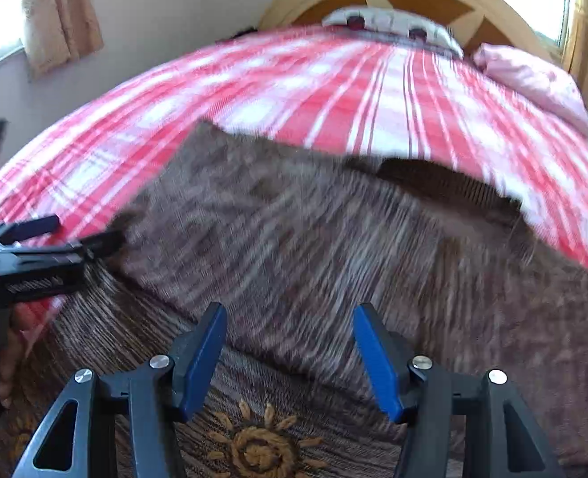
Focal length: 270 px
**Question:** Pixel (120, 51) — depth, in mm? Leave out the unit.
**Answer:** 998

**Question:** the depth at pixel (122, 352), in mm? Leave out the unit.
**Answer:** 124

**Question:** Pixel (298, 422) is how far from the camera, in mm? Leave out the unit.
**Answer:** 108

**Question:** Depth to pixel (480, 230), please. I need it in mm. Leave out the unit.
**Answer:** 185

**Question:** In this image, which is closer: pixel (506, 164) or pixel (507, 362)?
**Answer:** pixel (507, 362)

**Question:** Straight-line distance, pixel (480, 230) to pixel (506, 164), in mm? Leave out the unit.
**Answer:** 188

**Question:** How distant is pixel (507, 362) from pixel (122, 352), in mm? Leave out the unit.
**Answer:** 224

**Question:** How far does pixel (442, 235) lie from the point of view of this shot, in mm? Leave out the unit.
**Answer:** 170

